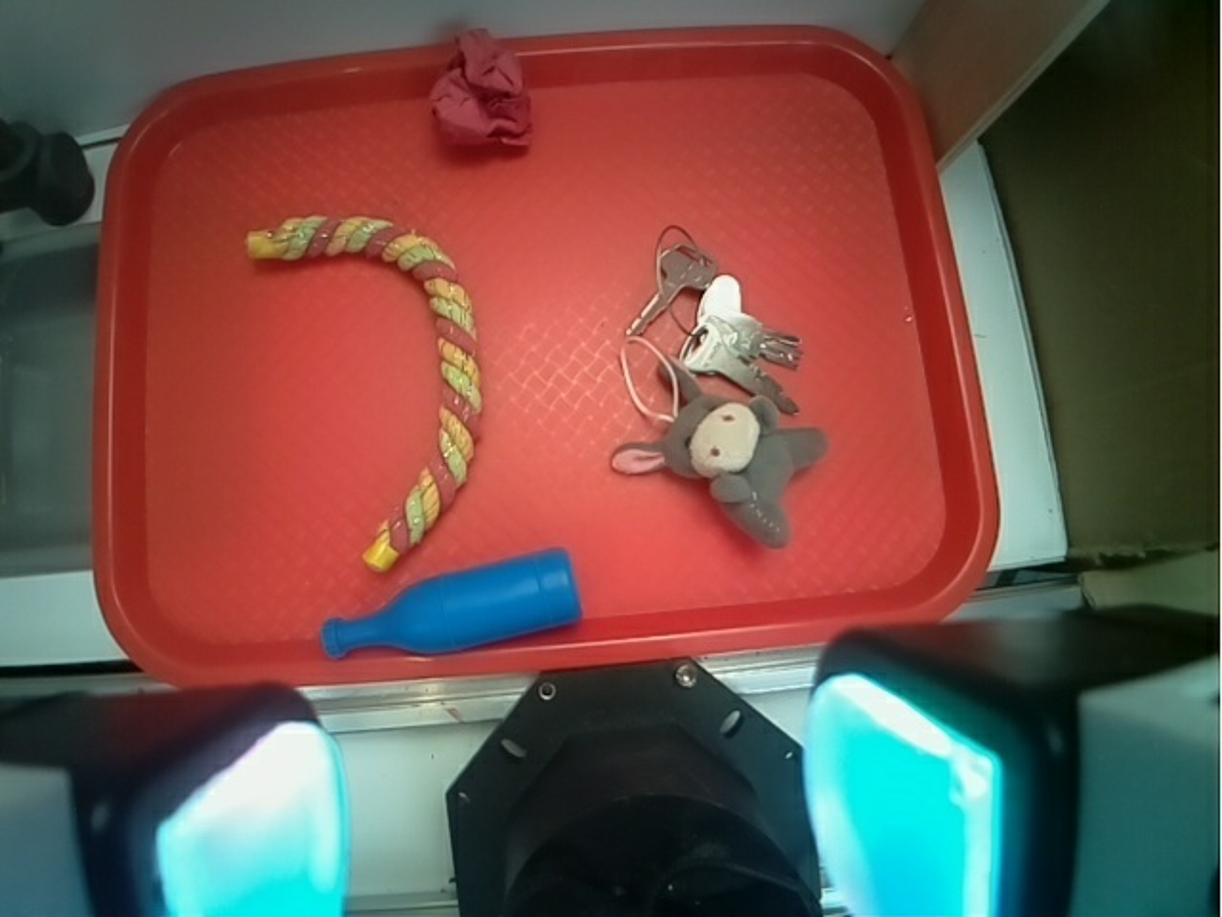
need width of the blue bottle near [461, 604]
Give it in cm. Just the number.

3.1

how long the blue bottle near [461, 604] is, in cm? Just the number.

10.9

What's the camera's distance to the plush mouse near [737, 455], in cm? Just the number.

24.9

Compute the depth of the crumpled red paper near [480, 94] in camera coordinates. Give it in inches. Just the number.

10.7

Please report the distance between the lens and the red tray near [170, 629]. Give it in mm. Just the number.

269

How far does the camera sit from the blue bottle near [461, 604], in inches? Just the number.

9.9

